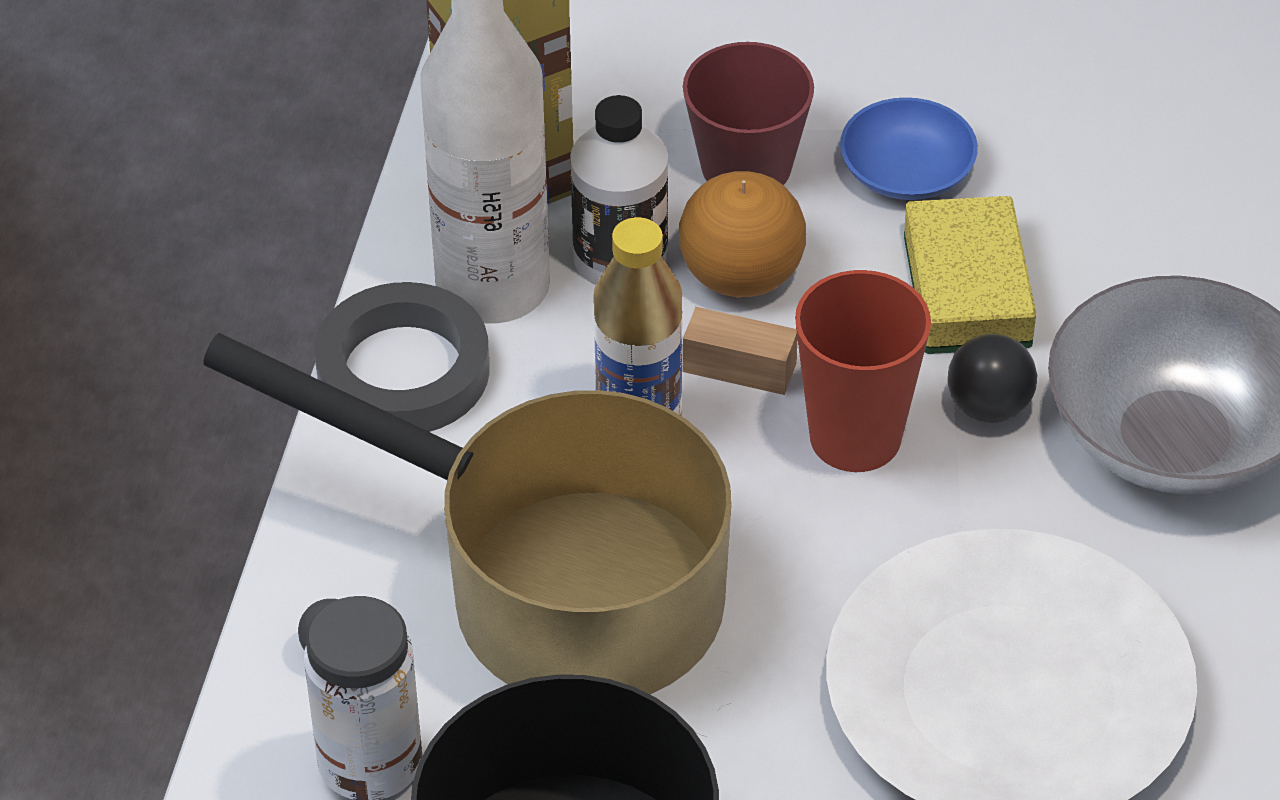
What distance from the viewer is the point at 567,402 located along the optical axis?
2090 mm

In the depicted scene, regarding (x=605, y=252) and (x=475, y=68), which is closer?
(x=475, y=68)

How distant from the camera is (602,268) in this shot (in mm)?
2259

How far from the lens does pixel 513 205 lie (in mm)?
2176

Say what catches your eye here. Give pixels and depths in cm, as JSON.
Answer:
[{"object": "bowl", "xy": [1172, 383], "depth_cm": 220.9}, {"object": "block", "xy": [740, 350], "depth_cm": 219.2}]

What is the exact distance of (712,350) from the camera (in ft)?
7.216

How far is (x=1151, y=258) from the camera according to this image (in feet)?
7.507

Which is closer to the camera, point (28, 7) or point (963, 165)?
point (963, 165)

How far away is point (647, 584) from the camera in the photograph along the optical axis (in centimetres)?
210.5

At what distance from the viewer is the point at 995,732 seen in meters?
2.030

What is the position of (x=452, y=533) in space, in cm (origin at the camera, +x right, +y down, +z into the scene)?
(-11.0, 7.8, 201.5)

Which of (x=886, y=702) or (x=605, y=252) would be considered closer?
(x=886, y=702)

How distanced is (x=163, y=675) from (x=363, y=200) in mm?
614

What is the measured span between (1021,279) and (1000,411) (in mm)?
112

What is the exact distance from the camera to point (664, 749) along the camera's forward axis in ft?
6.423

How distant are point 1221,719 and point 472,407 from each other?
20.30 inches

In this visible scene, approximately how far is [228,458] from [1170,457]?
1.308 metres

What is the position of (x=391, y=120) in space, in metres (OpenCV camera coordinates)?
(-0.257, -0.289, 3.557)
